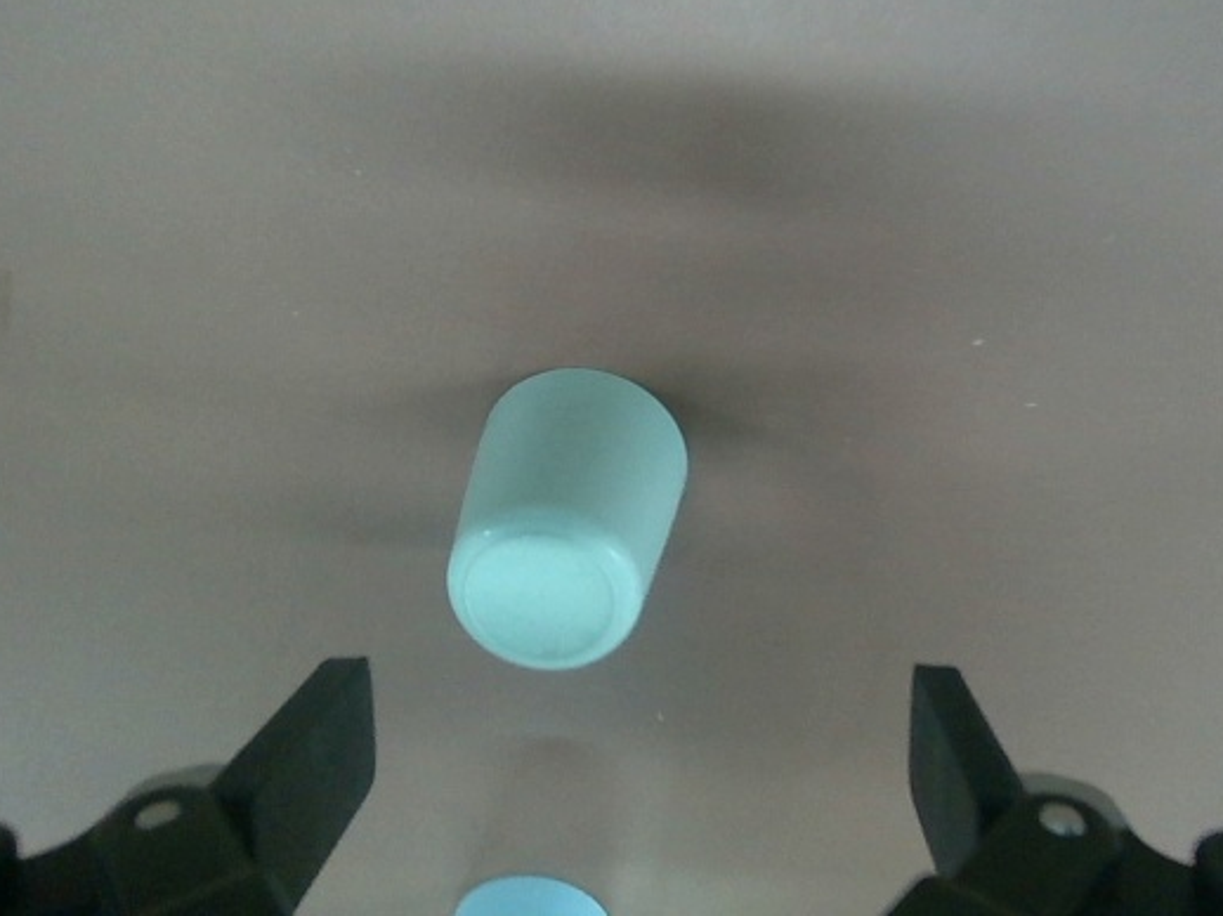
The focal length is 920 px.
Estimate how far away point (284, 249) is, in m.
0.310
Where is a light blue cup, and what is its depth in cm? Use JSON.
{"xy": [577, 478], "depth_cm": 27.0}
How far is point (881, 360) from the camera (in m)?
0.322
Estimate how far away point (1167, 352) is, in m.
0.319
